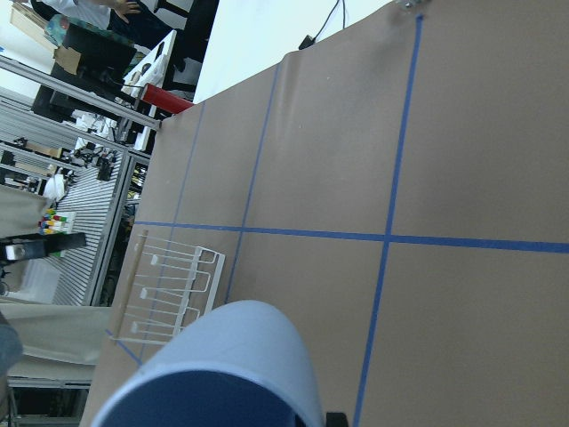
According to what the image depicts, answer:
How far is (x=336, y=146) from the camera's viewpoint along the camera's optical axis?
0.711m

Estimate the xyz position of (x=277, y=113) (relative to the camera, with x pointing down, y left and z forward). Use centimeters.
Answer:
(-21.6, 1.5, 89.8)

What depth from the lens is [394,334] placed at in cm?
52.3

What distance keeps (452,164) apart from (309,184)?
27.9 centimetres

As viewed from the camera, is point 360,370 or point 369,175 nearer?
point 360,370

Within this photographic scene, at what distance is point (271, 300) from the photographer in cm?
74.2

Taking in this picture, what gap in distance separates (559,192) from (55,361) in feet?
6.638

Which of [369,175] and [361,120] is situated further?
[361,120]

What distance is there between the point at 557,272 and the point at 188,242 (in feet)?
2.885

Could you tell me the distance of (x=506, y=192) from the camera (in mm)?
456

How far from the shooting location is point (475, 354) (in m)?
0.437

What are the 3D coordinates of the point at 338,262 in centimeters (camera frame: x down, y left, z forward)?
(7.8, -8.3, 63.5)

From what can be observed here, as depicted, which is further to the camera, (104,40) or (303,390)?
(104,40)

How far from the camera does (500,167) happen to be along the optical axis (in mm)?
469

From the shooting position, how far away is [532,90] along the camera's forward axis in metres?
0.462

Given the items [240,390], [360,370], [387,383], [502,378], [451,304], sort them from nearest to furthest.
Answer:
[240,390] → [502,378] → [451,304] → [387,383] → [360,370]

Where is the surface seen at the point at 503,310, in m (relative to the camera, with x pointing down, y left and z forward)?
(0.102, -0.227, 0.425)

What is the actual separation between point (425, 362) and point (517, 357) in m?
0.105

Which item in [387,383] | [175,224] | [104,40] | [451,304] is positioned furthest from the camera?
[104,40]

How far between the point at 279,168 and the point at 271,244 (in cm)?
15.9

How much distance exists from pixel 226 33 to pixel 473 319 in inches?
55.71

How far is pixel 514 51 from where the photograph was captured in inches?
19.33

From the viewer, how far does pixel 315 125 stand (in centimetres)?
77.7
